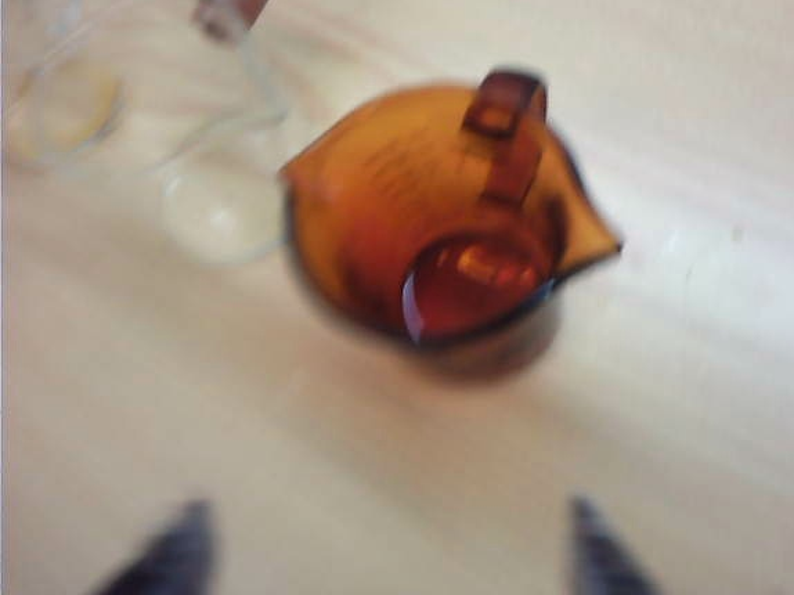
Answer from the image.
Is the gripper lined up with the amber measuring cup to within 1 cm? Write 1 for yes and 0 for no.
=> 0
What's the approach-axis offset to the amber measuring cup from the fingertips, in centimetres?
=> 6.9 cm.
